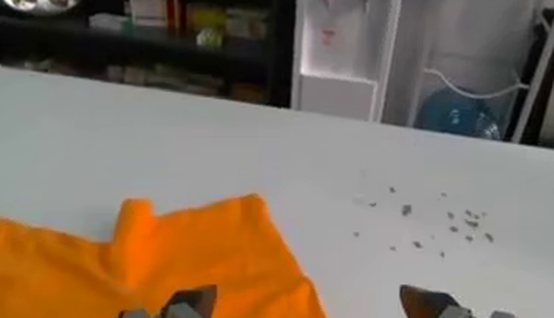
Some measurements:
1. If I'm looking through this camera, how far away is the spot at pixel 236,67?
182cm
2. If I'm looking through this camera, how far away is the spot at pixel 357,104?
154cm
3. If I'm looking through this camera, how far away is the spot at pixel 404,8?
159cm
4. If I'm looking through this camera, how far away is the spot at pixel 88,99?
57cm
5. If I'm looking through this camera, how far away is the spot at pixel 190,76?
187cm
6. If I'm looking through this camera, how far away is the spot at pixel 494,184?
45cm
